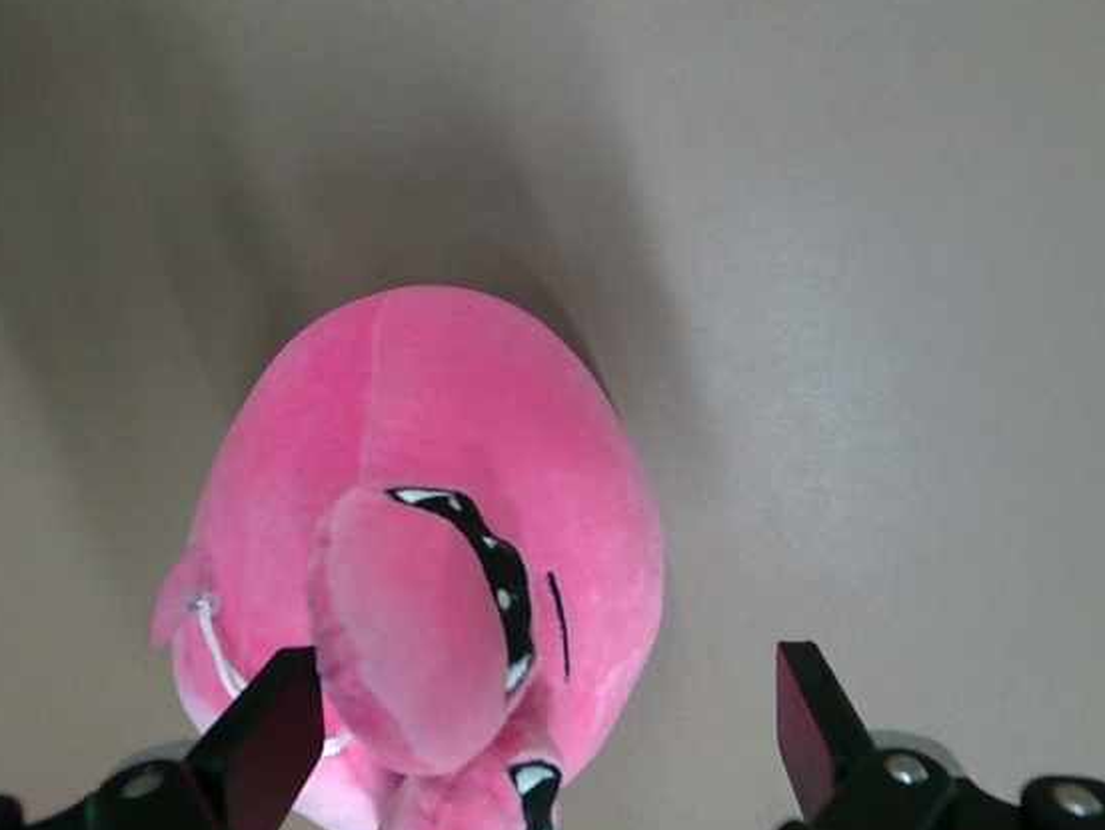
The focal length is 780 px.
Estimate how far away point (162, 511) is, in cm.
33.9
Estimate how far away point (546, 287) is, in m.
0.316
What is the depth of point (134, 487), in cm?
33.8
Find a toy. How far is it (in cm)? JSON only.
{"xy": [428, 511], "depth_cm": 16.3}
